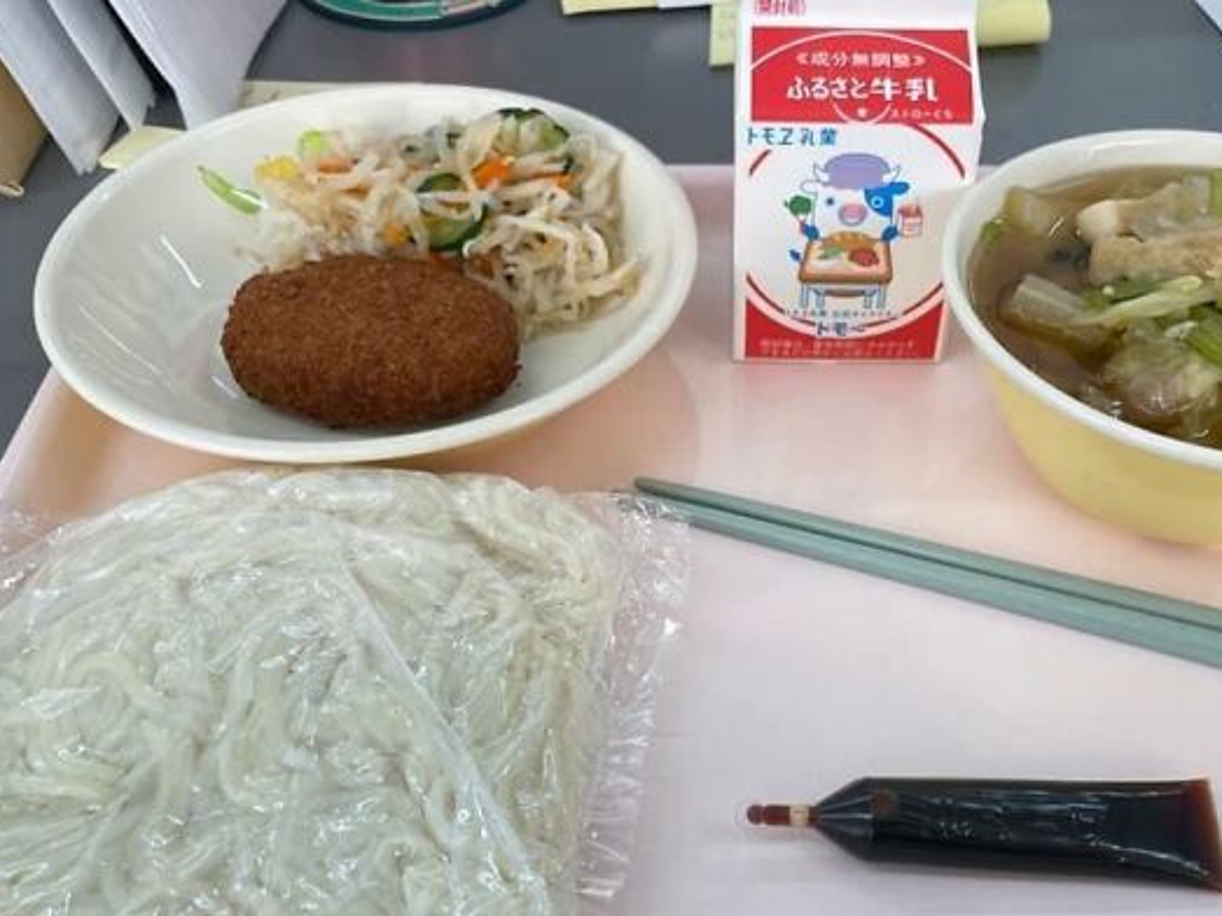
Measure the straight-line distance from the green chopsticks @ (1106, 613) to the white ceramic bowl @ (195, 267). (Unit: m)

roughly 0.257 metres

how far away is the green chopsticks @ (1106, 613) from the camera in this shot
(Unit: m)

roughly 0.399 metres

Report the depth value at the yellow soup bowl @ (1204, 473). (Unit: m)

roughly 0.379 metres

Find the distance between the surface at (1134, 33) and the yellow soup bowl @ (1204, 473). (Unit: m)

roughly 0.312 metres

